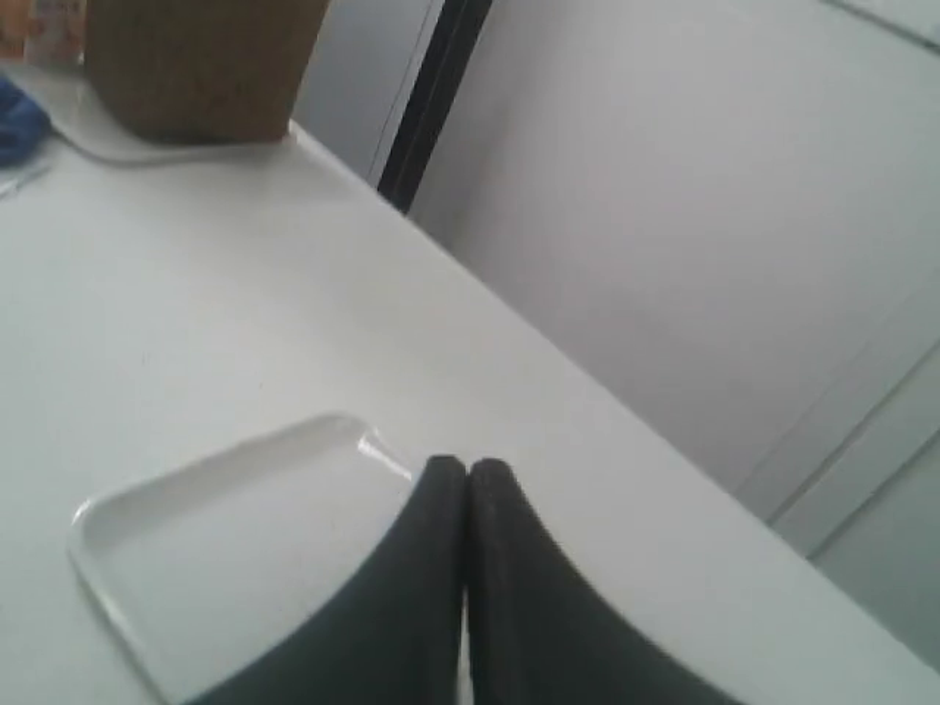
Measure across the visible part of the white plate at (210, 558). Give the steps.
True span ≈ 18.9 cm
Edge pixels: (109, 619), (387, 448)
Apparent span = √((387 − 109)² + (619 − 448)²) = 326 px
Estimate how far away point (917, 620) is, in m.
0.945
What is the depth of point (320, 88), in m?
1.331
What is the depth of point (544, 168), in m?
1.186
